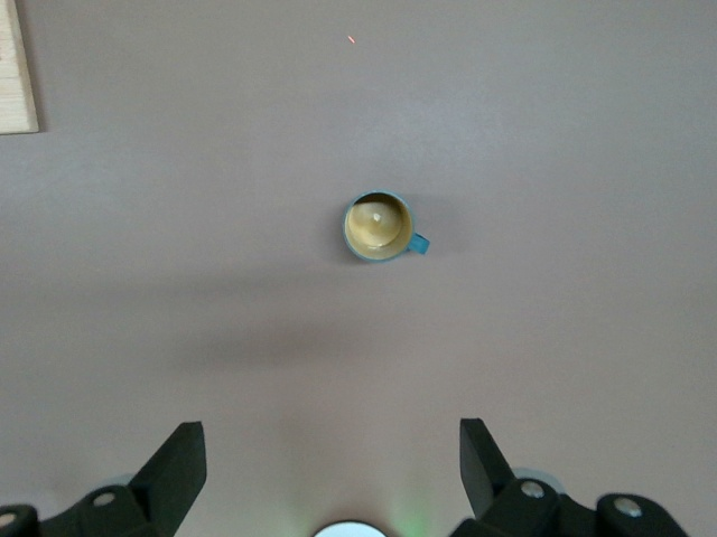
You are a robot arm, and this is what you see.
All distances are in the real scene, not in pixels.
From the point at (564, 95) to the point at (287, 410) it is 574 mm.
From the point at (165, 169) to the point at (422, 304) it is 394 mm.
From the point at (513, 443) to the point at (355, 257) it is 366 mm.
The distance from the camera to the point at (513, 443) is 644 mm.
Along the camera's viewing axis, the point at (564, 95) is 552 mm out.
